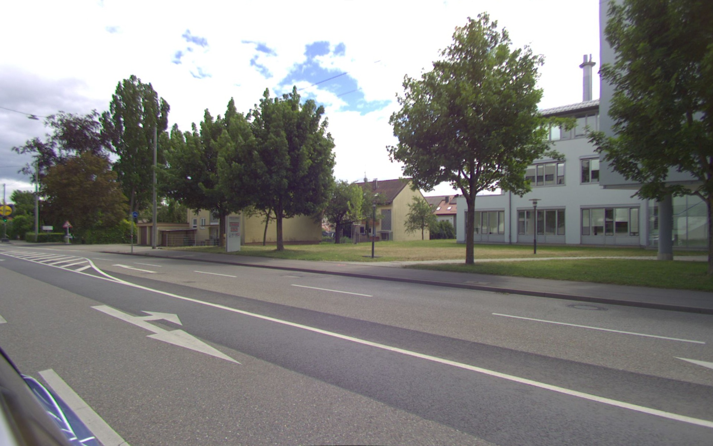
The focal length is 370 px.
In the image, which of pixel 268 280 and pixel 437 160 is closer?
pixel 268 280

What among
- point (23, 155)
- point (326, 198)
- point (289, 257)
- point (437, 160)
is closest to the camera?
point (437, 160)

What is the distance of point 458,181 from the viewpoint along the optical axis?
1756cm

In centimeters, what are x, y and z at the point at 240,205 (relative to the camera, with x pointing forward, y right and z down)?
(2494, -747, -107)

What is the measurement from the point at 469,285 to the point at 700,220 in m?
22.9

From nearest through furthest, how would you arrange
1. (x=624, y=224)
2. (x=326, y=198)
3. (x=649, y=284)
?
(x=649, y=284)
(x=326, y=198)
(x=624, y=224)

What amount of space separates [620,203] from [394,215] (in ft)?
109

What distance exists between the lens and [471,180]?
15.8m

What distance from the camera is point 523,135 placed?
13.7 metres

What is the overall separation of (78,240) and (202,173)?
1227 inches

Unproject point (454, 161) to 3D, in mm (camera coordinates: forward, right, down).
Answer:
(13872, 3879, -2194)

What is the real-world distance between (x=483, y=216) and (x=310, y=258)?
69.0 feet

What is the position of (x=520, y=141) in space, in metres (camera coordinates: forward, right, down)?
(13.55, 6.21, -2.85)

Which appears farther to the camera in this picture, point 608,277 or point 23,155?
point 23,155

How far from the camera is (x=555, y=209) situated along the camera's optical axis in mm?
33840

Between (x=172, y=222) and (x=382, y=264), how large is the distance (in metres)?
44.6

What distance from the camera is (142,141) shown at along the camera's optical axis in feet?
211

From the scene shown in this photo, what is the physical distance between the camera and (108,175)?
47.1 m

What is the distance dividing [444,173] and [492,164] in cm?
279

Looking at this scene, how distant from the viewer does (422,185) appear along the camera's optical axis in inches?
672

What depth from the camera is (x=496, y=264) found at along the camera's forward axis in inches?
603

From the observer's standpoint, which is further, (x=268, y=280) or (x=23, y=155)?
(x=23, y=155)

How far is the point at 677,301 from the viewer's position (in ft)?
26.4
